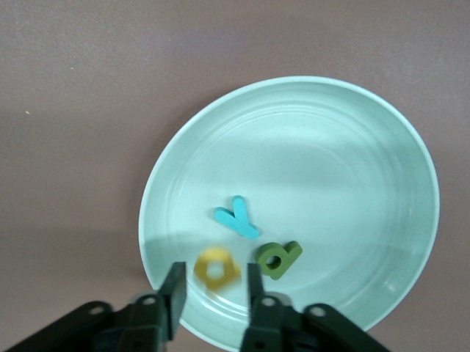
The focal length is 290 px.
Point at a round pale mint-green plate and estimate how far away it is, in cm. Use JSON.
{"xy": [332, 171], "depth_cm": 19.9}
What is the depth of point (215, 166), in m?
0.19
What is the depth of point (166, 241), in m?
0.19
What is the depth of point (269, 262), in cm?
21.2
